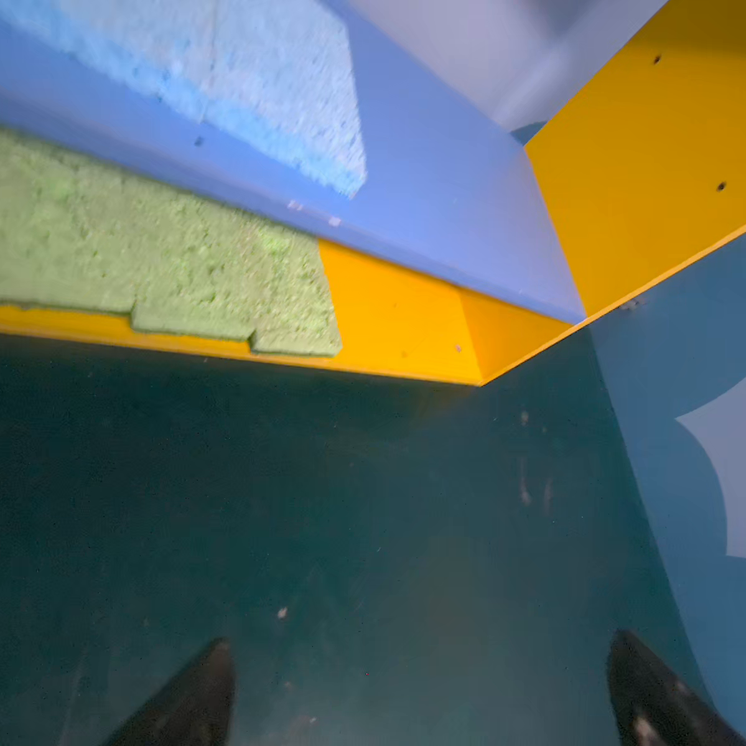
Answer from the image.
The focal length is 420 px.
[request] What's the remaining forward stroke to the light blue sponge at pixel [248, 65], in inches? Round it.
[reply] About 6in.
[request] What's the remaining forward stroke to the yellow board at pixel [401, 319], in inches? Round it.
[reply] About 14in.
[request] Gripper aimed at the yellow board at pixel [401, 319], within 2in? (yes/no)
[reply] Yes.
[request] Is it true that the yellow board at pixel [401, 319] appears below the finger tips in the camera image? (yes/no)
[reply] No.
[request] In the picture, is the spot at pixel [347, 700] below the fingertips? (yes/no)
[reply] Yes.
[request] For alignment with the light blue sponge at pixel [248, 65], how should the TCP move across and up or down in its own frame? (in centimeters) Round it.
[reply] Left: 7cm / up: 13cm.
